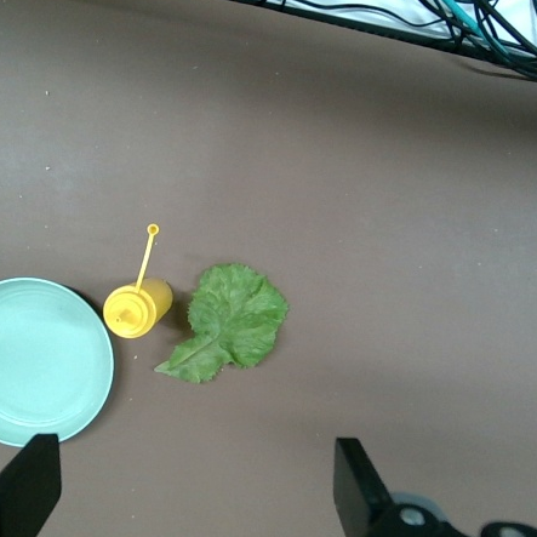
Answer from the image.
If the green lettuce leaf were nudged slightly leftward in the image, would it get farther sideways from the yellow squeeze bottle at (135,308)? No
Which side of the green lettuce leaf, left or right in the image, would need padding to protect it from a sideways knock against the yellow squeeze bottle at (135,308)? Left
